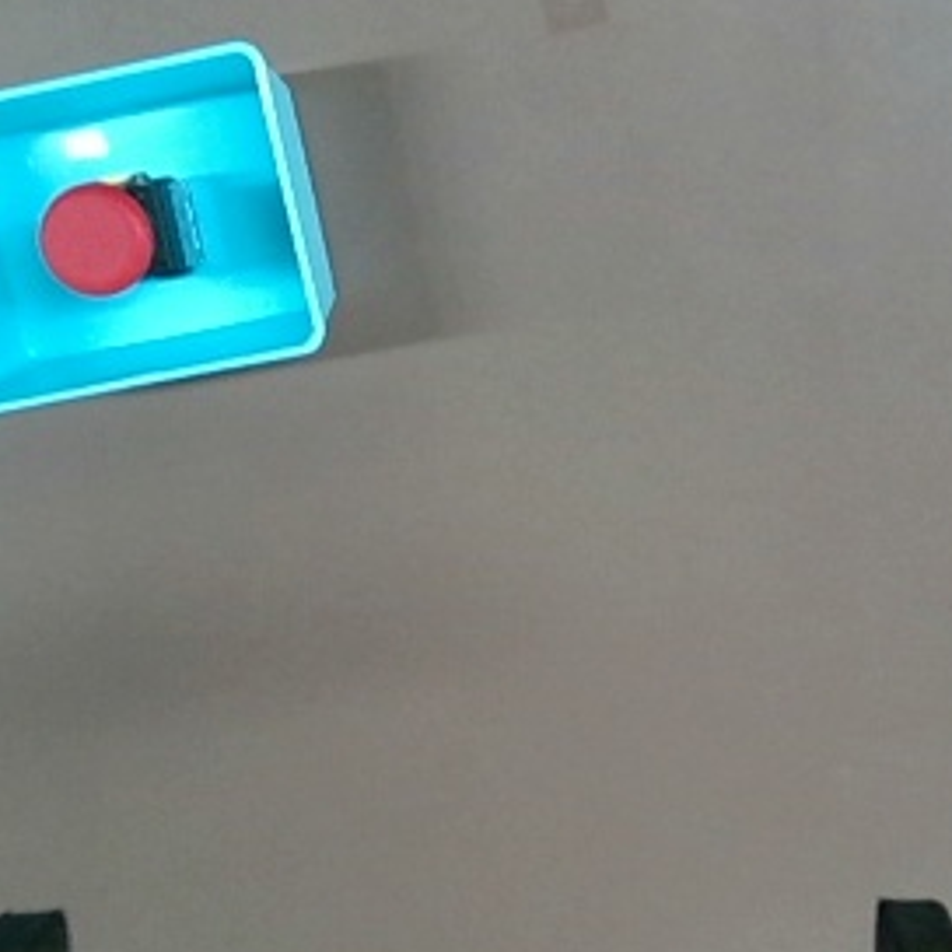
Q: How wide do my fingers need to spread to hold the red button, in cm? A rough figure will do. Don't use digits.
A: four centimetres
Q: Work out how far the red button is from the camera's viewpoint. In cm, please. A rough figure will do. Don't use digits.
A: forty-six centimetres
